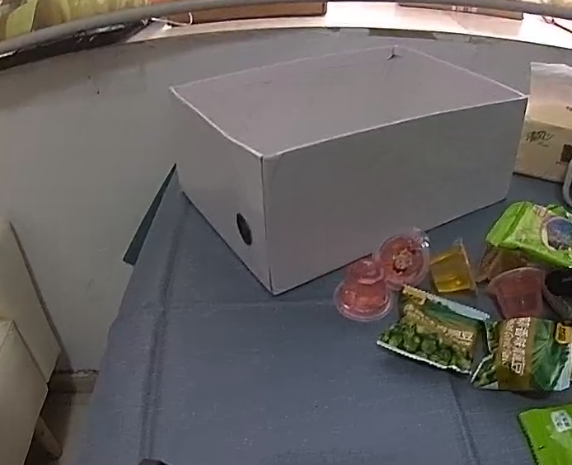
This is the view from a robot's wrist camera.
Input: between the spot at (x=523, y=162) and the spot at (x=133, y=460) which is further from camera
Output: spot at (x=523, y=162)
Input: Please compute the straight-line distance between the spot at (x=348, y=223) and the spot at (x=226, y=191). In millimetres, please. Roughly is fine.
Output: 102
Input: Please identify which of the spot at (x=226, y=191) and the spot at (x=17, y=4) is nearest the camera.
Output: spot at (x=226, y=191)
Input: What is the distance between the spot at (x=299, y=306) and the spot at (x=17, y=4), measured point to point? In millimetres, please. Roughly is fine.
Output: 570
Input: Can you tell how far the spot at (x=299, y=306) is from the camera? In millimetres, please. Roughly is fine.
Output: 391
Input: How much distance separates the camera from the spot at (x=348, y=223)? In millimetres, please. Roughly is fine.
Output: 404
